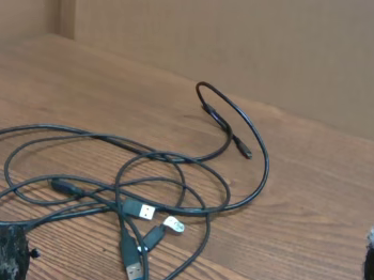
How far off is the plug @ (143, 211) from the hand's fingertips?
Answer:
I estimate 247 mm.
